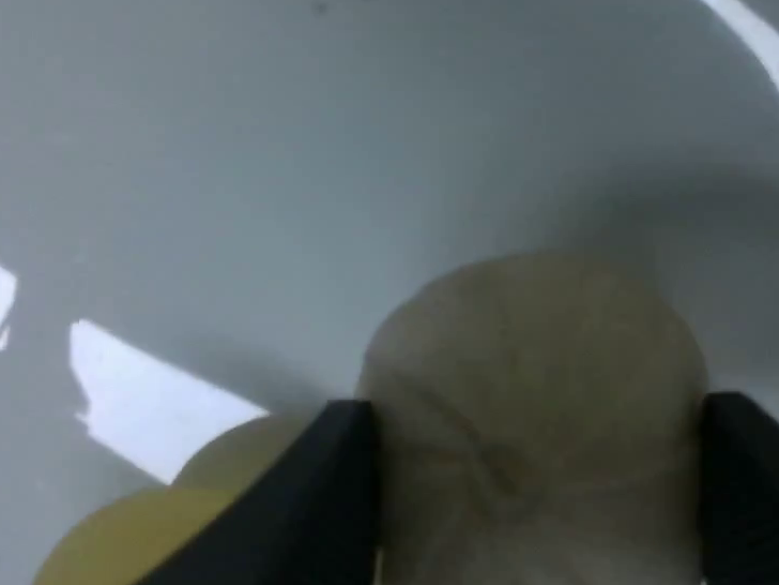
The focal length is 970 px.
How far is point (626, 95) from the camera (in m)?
0.141
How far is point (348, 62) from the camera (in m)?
0.155
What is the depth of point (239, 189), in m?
0.164
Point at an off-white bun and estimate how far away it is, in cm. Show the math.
Pixel: (532, 383)
Edges: (380, 421), (697, 421)
Size in the image = 697 - 380 = 317 px
Actual size ~ 3.7 cm
Distance = focal length * actual size / size in the image = 970 * 3.7 / 317 = 11.3 cm
